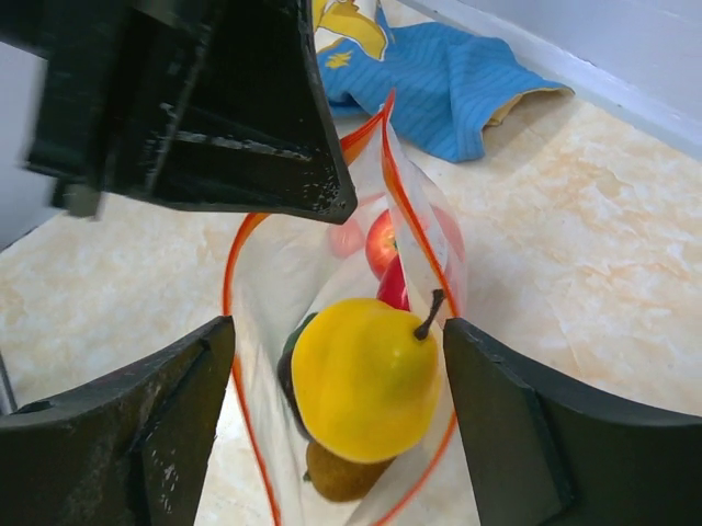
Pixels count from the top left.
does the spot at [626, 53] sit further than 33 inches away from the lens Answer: No.
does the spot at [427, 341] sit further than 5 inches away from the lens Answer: Yes.
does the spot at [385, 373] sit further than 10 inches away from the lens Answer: No.
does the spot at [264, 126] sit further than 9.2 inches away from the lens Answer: No.
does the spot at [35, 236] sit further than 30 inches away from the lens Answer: No.
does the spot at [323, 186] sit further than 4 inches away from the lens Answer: Yes.
